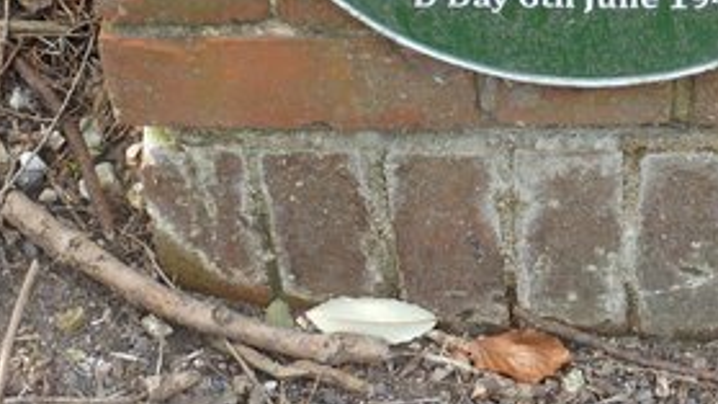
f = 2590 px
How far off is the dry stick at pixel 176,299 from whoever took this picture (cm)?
142.9
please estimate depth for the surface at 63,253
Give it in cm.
144.8
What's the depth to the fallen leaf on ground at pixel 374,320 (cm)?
143.4
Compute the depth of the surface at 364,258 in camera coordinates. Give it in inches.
56.1
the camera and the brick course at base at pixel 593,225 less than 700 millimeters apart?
No
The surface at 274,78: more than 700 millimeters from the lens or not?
Yes
